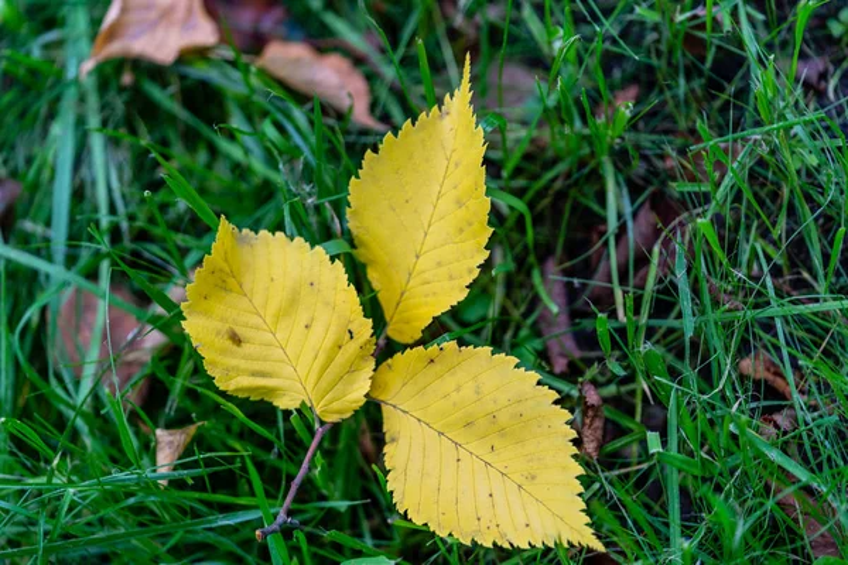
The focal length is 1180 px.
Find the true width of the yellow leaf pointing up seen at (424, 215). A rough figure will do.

3 cm

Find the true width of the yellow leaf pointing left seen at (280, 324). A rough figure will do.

4 cm

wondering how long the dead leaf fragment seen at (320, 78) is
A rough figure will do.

4 cm

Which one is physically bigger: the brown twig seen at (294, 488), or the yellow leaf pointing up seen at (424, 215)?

The yellow leaf pointing up

